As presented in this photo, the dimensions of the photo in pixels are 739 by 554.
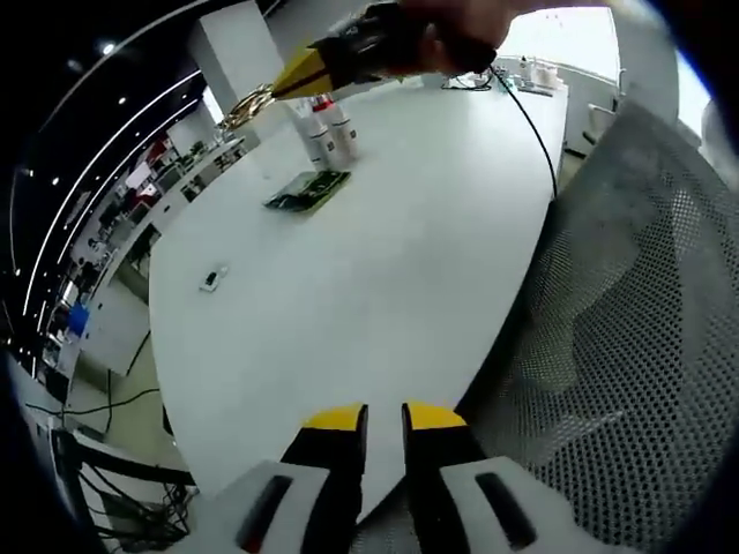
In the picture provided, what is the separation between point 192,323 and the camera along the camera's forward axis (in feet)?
0.933

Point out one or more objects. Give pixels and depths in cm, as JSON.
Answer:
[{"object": "gold sachet", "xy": [245, 106], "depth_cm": 13.1}, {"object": "white table", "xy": [381, 254], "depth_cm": 25.1}]

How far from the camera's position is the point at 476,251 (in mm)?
221

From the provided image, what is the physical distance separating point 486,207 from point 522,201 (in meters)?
0.050

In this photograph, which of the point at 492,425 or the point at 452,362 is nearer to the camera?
the point at 492,425

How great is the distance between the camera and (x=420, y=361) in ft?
0.584

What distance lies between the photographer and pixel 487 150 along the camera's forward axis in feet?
1.088

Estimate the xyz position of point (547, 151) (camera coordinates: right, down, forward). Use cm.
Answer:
(29.4, -24.8, 30.2)

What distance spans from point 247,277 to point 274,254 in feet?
0.162

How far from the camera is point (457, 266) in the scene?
0.217 metres

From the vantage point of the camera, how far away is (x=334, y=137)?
14.25 inches

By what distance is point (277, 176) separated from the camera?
494 millimetres

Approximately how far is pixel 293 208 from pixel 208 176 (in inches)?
189.42

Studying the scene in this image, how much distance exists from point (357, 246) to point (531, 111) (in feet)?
2.193

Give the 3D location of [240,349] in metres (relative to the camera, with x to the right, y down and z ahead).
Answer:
(-0.155, 0.063, 0.232)

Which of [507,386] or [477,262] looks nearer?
[507,386]

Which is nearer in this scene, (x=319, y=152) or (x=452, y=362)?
(x=452, y=362)

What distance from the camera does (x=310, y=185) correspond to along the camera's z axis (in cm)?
38.8
